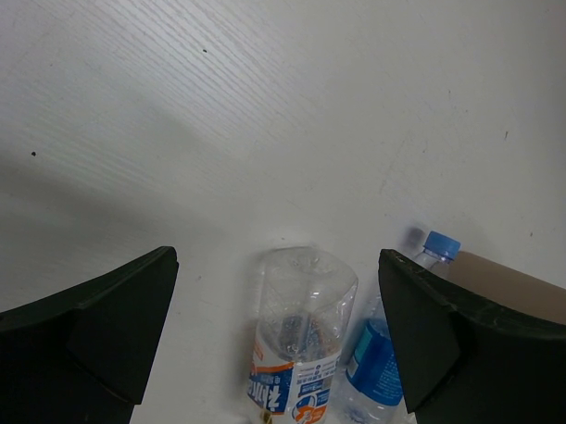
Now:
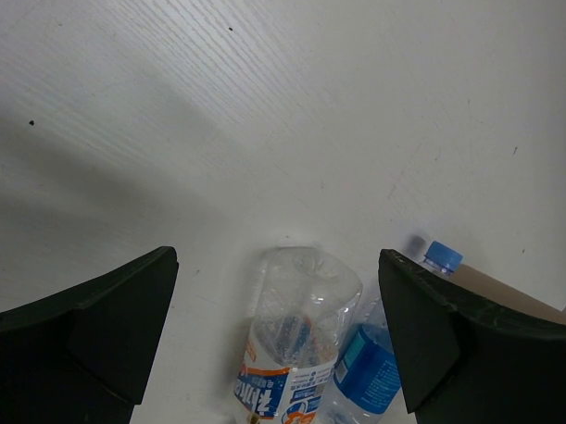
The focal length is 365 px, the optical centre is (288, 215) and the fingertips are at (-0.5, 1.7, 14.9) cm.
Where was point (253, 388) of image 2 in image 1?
[262, 386]
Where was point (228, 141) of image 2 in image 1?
[214, 153]
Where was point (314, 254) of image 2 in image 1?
[310, 252]
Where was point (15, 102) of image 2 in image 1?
[17, 137]
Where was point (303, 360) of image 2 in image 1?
[309, 355]
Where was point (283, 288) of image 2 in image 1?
[282, 288]
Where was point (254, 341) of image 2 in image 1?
[260, 340]
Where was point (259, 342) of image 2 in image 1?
[265, 342]
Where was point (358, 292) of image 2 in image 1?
[353, 284]
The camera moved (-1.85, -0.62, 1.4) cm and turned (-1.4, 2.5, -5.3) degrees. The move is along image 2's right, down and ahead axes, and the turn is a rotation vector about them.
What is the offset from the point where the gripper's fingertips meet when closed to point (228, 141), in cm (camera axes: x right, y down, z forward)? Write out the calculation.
In image 1: (214, 153)
Lens distortion: small
Without the rotation = (214, 153) rotated by (1.4, -2.5, 5.3) degrees = (203, 136)
Disparity in x = 203 - 228 = -25 px
Pixels from centre = 203 - 288 = -85 px
Depth = (focal length · move right - pixels from centre · move ahead) / disparity = (365 · (-1.85) - (-85) · 1.4) / (-25) = (-675.25 - (-119)) / (-25) = -556.25 / (-25) = 22.2 cm
Right of the camera = (x - centre x) · depth / focal length = (228 - 288) · 22.2 / 365 = -3.6 cm
Down from the camera = (y - centre y) · depth / focal length = (141 - 215) · 22.2 / 365 = -4.5 cm
Offset = (right, down, depth) - fingertips = (-3.6, -4.5, 22.2) - (-0.5, 1.7, 14.9) = (-3.1, -6.2, 7.3) cm
Between the fingers? no
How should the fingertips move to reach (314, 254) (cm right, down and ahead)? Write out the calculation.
In image 1: (310, 252)
Lens distortion: small
Without the rotation = (310, 252) rotated by (1.4, -2.5, 5.3) degrees = (291, 244)
Disparity in x = 291 - 314 = -23 px
Pixels from centre = 291 - 288 = 3 px
Depth = (focal length · move right - pixels from centre · move ahead) / disparity = (365 · (-1.85) - 3 · 1.4) / (-23) = (-675.25 - 4.2) / (-23) = -679.45 / (-23) = 29.5 cm
Right of the camera = (x - centre x) · depth / focal length = (314 - 288) · 29.5 / 365 = 2.1 cm
Down from the camera = (y - centre y) · depth / focal length = (254 - 215) · 29.5 / 365 = 3.2 cm
Offset = (right, down, depth) - fingertips = (2.1, 3.2, 29.5) - (-0.5, 1.7, 14.9) = (2.6, 1.5, 14.6) cm
Between the fingers? no
